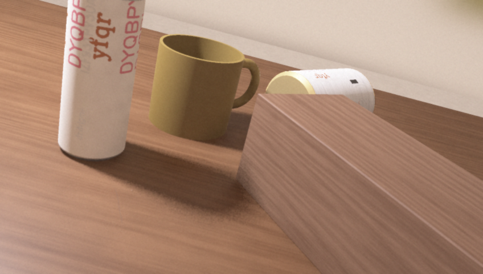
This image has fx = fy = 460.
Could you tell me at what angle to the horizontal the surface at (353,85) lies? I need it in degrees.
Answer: 36
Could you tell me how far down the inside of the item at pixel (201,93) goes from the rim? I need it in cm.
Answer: 7.5
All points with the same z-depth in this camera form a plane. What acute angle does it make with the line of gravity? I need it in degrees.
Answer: 24
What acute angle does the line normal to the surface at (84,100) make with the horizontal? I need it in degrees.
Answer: 0
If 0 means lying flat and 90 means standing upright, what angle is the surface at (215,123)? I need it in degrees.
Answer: 89
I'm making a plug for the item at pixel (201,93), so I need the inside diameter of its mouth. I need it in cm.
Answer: 7.7
